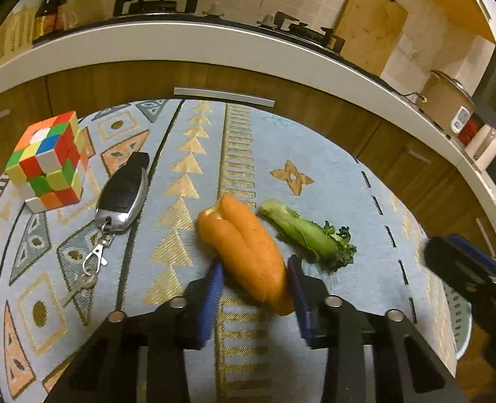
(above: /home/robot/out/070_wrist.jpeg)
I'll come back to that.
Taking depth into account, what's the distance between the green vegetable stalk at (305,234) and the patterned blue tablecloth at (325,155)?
Close to 0.133 m.

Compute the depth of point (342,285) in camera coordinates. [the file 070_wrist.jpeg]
It's about 0.137 m away.

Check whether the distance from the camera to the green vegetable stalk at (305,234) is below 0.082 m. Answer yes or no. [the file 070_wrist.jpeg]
no

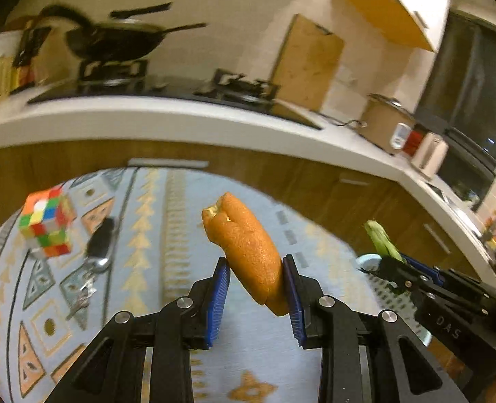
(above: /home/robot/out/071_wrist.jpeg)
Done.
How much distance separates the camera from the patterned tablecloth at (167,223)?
That's 0.253 m.

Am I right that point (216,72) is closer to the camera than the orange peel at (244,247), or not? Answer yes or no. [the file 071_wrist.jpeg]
no

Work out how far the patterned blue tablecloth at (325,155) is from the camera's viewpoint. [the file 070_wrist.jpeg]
Around 0.235 m.

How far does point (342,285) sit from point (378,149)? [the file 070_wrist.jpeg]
Around 0.375 m.

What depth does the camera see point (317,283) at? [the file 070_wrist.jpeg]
About 0.091 m.

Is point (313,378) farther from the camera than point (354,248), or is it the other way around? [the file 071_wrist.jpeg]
Looks like point (354,248).

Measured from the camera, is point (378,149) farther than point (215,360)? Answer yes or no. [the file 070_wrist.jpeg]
yes

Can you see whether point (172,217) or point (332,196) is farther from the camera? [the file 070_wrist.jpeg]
I think point (332,196).

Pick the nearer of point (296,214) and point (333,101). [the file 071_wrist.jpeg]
Closer: point (296,214)

